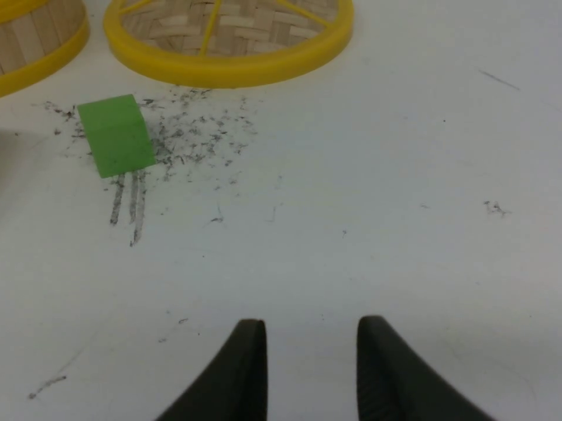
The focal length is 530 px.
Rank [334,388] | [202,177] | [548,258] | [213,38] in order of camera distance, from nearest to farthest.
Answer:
[334,388] < [548,258] < [202,177] < [213,38]

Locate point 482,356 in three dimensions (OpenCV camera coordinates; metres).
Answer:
(0.081, 0.059, 0.214)

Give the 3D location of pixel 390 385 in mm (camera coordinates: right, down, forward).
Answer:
(18, 28, 86)

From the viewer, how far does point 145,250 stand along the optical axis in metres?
0.26

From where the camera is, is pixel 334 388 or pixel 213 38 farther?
pixel 213 38

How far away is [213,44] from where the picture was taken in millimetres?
355

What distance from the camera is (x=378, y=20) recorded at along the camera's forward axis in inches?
16.10

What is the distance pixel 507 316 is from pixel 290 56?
0.694 feet

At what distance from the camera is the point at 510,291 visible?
23.4 centimetres

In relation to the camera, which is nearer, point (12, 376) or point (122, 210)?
point (12, 376)

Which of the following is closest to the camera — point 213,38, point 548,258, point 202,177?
point 548,258

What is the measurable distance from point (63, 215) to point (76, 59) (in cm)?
15.8

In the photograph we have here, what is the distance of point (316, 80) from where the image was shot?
0.36 meters

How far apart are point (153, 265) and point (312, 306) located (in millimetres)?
79

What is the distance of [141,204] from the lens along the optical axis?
0.920ft

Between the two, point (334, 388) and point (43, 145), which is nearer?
point (334, 388)

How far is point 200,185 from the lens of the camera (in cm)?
28.9

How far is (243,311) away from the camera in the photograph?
23.3cm

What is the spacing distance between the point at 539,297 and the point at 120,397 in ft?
0.59

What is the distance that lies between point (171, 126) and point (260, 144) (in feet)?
0.19

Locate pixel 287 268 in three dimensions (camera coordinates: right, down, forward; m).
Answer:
(0.003, 0.027, 0.248)

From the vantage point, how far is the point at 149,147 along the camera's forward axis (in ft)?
0.96

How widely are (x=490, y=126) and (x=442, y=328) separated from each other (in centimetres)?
14.7
